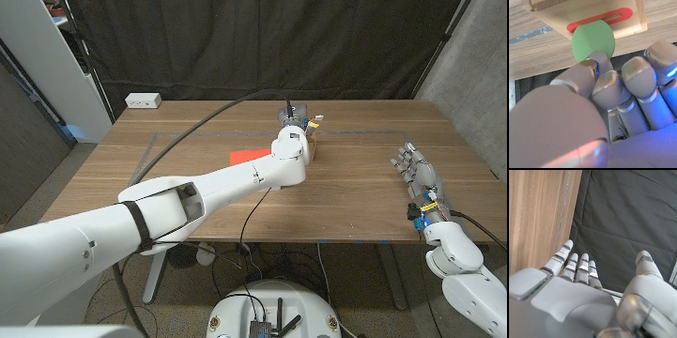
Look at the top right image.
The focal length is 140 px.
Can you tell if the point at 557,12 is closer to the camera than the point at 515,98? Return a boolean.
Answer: true
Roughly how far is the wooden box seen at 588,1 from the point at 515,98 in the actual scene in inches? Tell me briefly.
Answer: About 30.2 inches, straight-line.
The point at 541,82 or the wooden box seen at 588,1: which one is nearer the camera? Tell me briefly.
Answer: The wooden box seen at 588,1 is nearer the lens.
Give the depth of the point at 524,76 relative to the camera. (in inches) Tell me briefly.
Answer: Around 26.8 inches.
